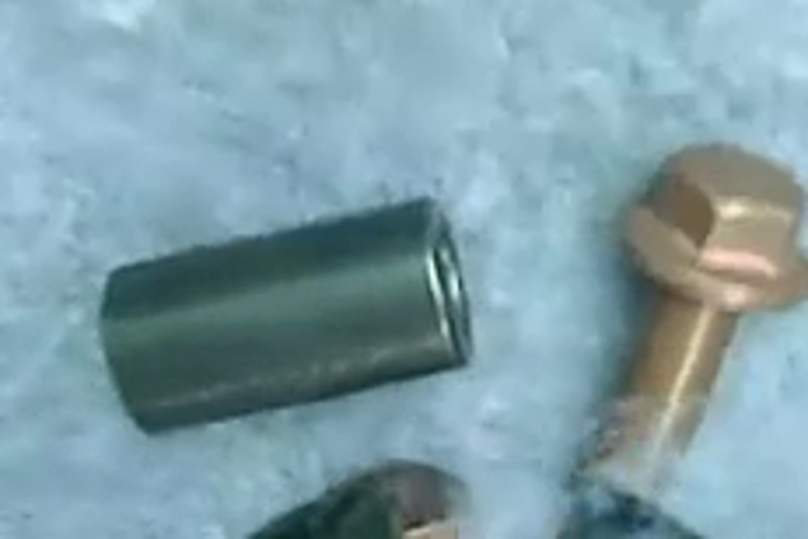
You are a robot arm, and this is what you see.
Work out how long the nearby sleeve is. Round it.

4 centimetres.

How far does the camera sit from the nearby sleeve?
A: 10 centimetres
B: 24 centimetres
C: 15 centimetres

C

